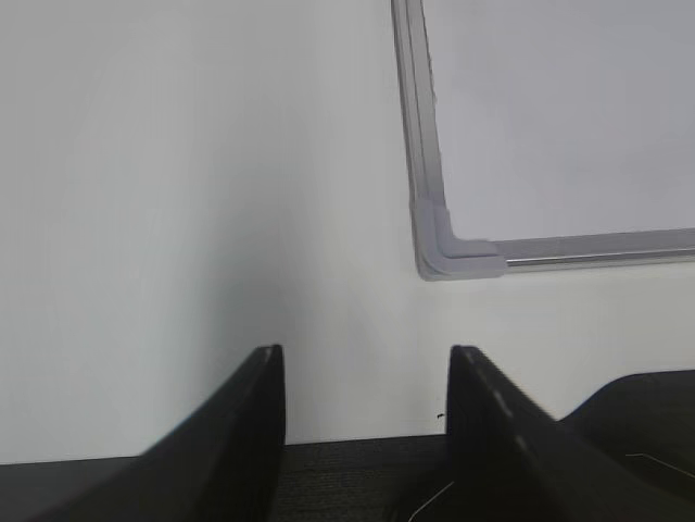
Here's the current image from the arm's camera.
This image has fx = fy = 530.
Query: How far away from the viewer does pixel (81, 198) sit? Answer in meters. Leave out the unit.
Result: 0.333
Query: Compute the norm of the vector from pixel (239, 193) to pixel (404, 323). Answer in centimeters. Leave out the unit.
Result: 12.8
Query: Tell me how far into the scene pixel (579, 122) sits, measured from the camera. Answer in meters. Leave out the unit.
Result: 0.329
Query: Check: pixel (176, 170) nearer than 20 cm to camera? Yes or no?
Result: no
